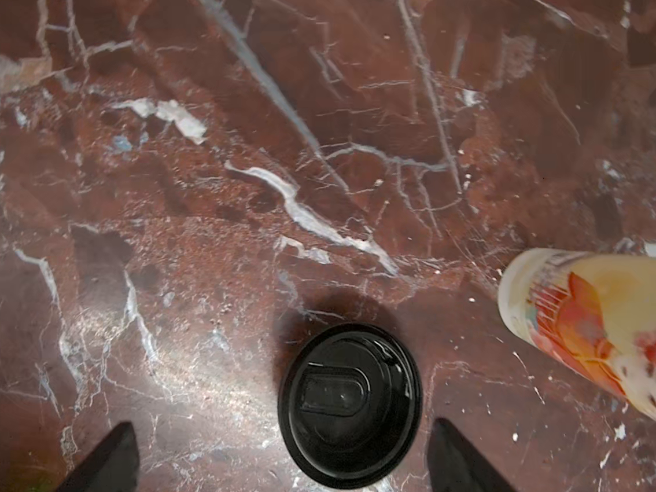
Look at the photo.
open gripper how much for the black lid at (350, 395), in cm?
~8.8 centimeters
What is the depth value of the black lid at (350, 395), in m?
~0.247 meters
